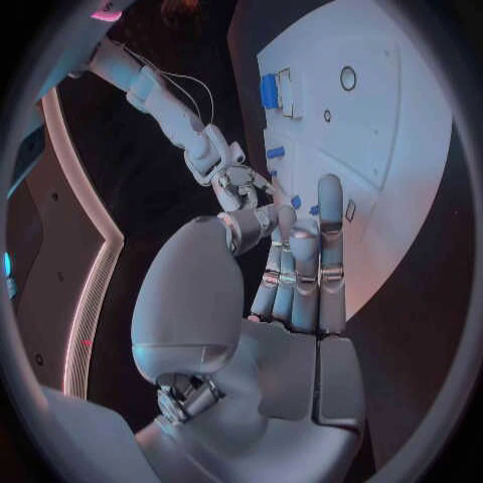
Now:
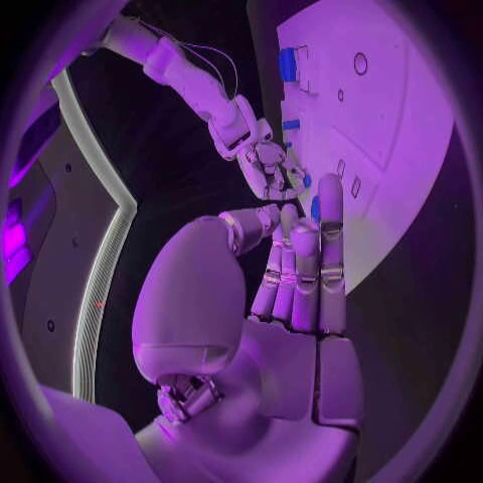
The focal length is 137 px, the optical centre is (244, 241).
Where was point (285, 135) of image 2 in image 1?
[269, 164]
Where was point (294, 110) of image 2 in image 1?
[277, 137]
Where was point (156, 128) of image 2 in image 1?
[142, 161]
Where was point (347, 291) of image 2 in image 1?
[347, 317]
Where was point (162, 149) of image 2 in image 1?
[148, 182]
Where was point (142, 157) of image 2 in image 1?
[128, 190]
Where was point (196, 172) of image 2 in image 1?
[182, 206]
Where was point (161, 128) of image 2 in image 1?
[147, 161]
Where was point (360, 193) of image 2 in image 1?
[356, 217]
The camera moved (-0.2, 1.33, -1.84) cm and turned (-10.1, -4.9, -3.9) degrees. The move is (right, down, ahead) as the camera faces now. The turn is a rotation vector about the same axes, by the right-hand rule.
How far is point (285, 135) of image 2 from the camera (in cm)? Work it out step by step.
Same point in image 1: (269, 164)
Lens distortion: too large to triangulate
Depth by eye ≈ 35.1 cm
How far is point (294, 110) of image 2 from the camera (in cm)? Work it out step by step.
Same point in image 1: (277, 137)
Lens distortion: too large to triangulate
Depth by eye ≈ 25.5 cm
